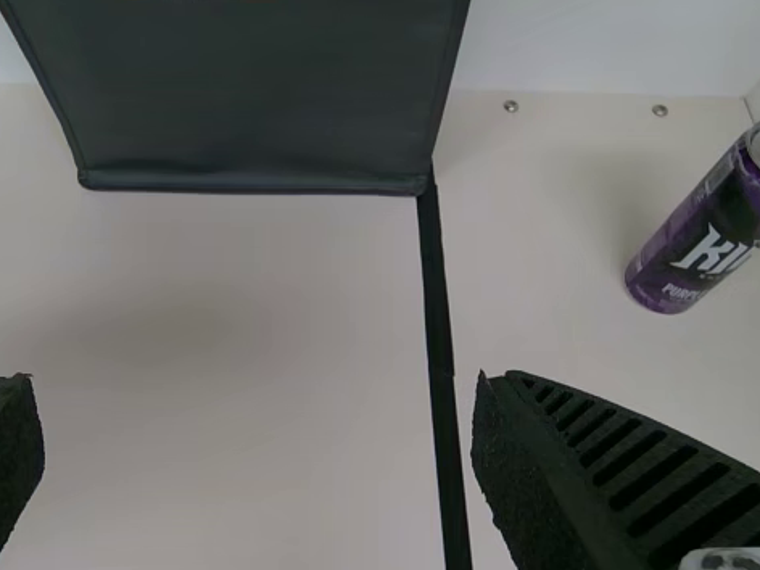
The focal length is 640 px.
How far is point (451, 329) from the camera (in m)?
0.486
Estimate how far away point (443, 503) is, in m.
0.429
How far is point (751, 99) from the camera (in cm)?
59.1
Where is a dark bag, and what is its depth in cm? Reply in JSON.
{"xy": [234, 78], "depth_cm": 43.6}
